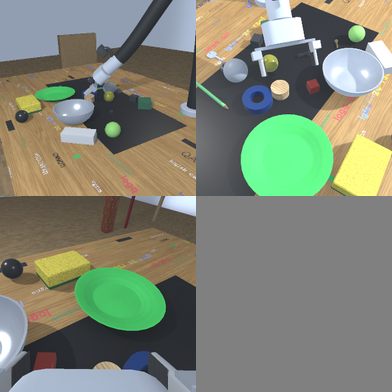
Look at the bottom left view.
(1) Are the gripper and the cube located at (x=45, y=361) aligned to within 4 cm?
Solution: Nope.
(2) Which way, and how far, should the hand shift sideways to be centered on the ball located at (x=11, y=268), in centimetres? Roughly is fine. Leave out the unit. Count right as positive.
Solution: -15
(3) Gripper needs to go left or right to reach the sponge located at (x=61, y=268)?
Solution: left
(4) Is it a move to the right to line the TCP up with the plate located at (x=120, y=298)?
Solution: Yep.
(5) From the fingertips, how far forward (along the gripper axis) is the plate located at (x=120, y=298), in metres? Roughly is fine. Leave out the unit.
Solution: 0.16
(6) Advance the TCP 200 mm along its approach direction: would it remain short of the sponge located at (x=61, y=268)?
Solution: Nope.
